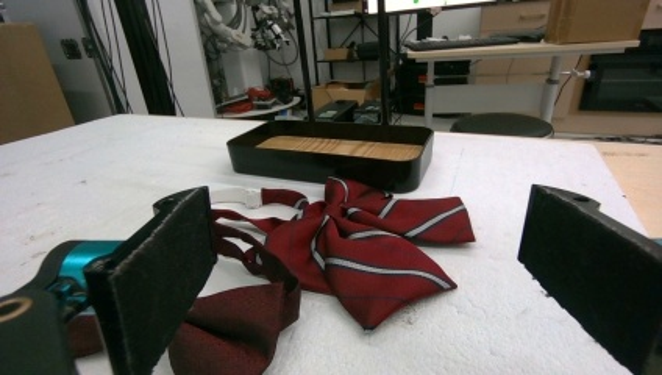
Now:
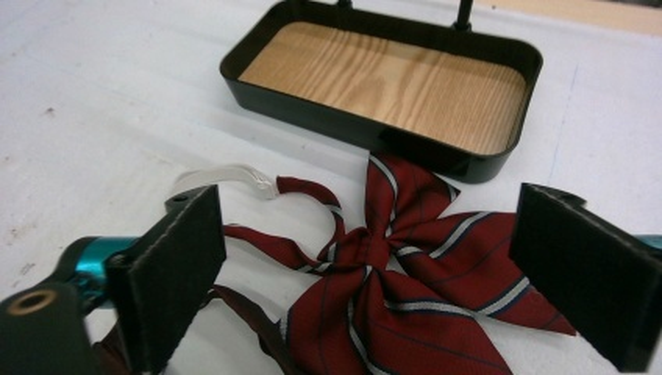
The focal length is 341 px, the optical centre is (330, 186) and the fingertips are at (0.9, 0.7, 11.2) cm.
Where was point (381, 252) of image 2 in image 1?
[337, 212]
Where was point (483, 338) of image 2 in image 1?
[409, 244]
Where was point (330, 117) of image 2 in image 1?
[304, 162]
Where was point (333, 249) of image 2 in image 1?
[301, 213]
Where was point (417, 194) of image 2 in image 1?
[362, 193]
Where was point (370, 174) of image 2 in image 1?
[328, 182]
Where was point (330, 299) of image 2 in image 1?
[298, 231]
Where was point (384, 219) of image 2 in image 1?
[339, 199]
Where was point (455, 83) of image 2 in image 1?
[385, 152]
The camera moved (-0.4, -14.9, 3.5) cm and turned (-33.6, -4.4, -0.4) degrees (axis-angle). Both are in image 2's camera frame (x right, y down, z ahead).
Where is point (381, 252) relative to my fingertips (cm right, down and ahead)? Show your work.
Same point in image 1: (337, 212)
Lens distortion: small
With the camera's turn undone = (337, 212) rotated by (33.6, 4.4, 0.4) degrees = (368, -5)
Disparity in y = -5 - 252 = -257 px
Pixels from centre = -5 - 186 = -191 px
Depth = (focal length * move down - pixels from centre * move ahead) / disparity = (341 * (-14.9) - (-191) * 3.5) / (-257) = (-5080.9 - (-668.5)) / (-257) = -4412.4 / (-257) = 17.2 cm
Right of the camera = (x - centre x) * depth / focal length = (381 - 330) * 17.2 / 341 = 2.6 cm
Down from the camera = (y - centre y) * depth / focal length = (252 - 186) * 17.2 / 341 = 3.3 cm
Offset = (right, down, depth) - fingertips = (2.6, 3.3, 17.2) - (0.9, 0.7, 11.2) = (1.7, 2.6, 6.0) cm
If I closed now, would that point be between the fingertips? no
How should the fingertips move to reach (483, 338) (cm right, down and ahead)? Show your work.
Same point in image 1: (409, 244)
Lens distortion: small
With the camera's turn undone = (409, 244) rotated by (33.6, 4.4, 0.4) degrees = (446, 34)
Disparity in y = 34 - 338 = -304 px
Pixels from centre = 34 - 186 = -152 px
Depth = (focal length * move down - pixels from centre * move ahead) / disparity = (341 * (-14.9) - (-152) * 3.5) / (-304) = (-5080.9 - (-532)) / (-304) = -4548.9 / (-304) = 15.0 cm
Right of the camera = (x - centre x) * depth / focal length = (483 - 330) * 15.0 / 341 = 6.7 cm
Down from the camera = (y - centre y) * depth / focal length = (338 - 186) * 15.0 / 341 = 6.7 cm
Offset = (right, down, depth) - fingertips = (6.7, 6.7, 15.0) - (0.9, 0.7, 11.2) = (5.8, 6.0, 3.8) cm
If I closed now, would that point be between the fingertips? no
